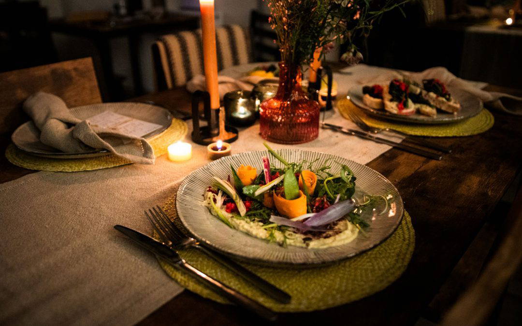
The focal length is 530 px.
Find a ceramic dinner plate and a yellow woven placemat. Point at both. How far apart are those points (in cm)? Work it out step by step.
Ceramic dinner plate: at (273, 251), depth ≈ 60.0 cm
Yellow woven placemat: at (309, 279), depth ≈ 59.5 cm
Gap across the image ≈ 5.1 cm
Depth gap = 60.0 - 59.5 = 0.5 cm
Distance = √(gap across the image² + depth gap²) = √(5.1² + 0.5²) = 5.1 cm
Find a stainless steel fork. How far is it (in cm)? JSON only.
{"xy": [189, 242], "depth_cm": 63.1}
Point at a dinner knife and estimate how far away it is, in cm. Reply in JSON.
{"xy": [195, 273], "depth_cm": 59.0}
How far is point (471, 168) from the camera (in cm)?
87.0
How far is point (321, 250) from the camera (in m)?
0.60
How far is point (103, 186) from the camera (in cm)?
79.6
